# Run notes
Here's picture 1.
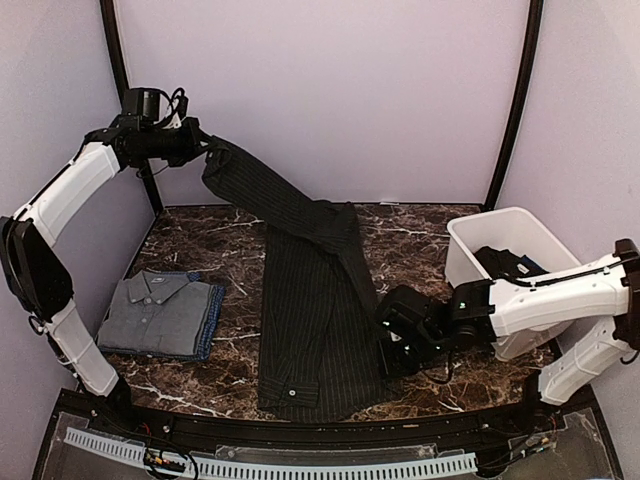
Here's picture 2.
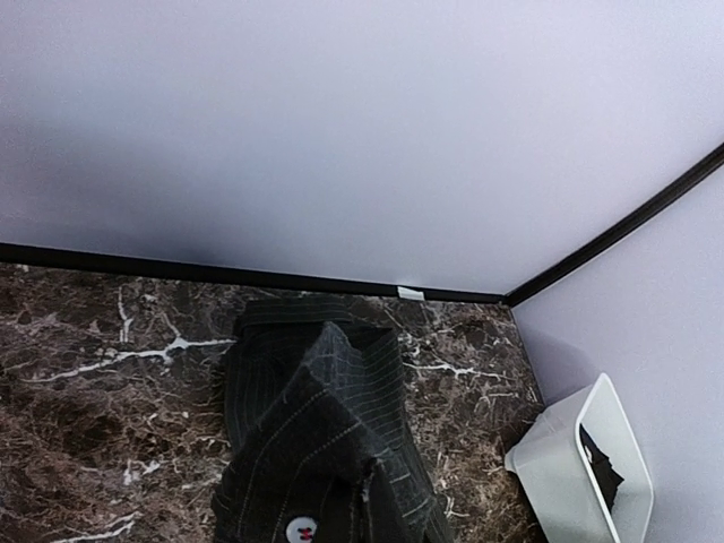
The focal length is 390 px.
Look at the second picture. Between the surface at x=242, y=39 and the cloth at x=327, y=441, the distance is 29.1 centimetres.
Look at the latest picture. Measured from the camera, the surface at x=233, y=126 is 33.2 centimetres away.
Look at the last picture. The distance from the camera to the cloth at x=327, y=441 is 9.4 centimetres.
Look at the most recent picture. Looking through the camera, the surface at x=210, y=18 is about 23.5 centimetres away.
